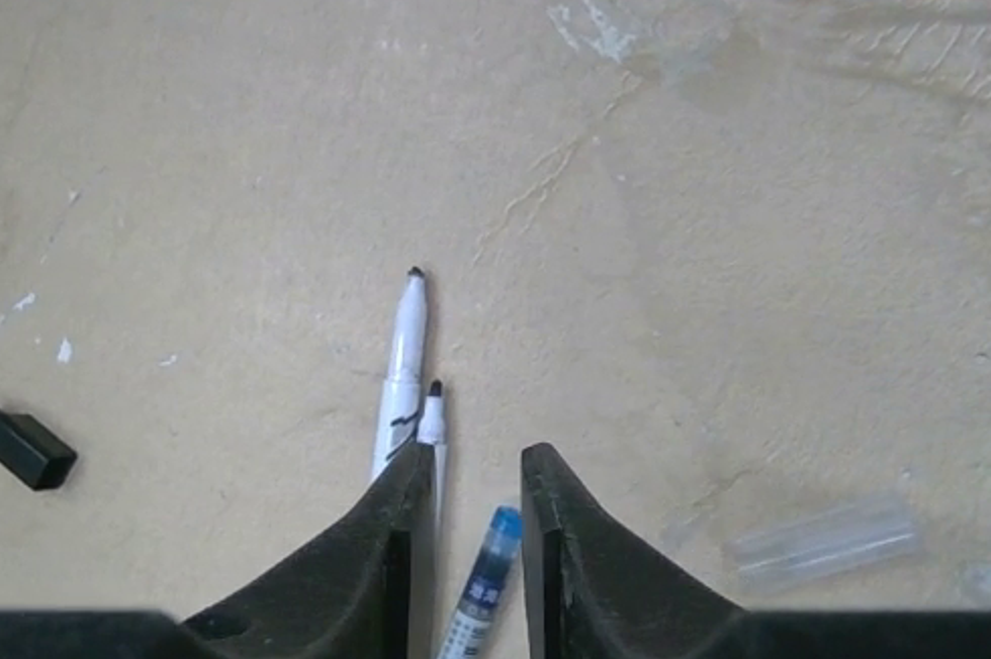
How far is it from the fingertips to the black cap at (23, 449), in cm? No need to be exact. 17 cm
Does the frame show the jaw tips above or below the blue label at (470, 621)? above
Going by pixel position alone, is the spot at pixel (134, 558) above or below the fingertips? below
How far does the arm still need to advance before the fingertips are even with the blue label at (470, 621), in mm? 9 mm
